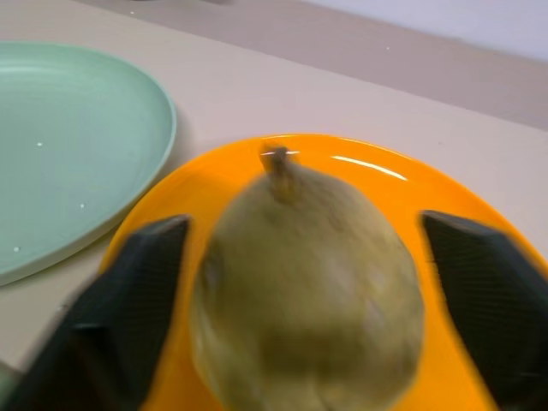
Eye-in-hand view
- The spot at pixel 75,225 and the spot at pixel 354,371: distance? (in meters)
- 0.137 m.
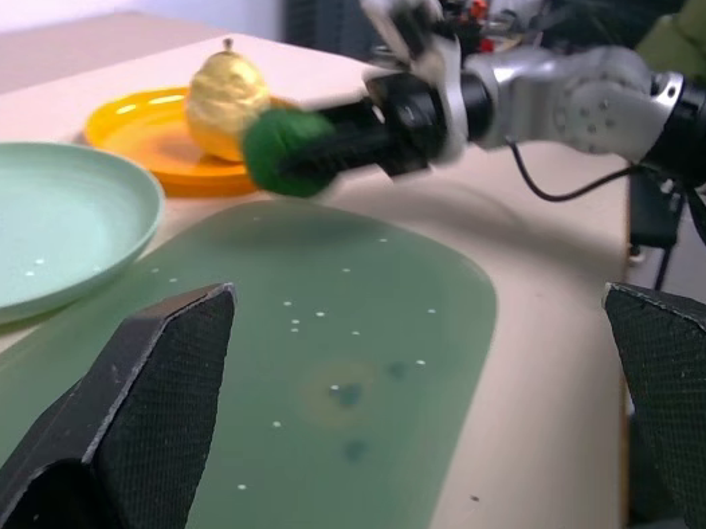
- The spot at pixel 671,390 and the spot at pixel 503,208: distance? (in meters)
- 0.365 m.
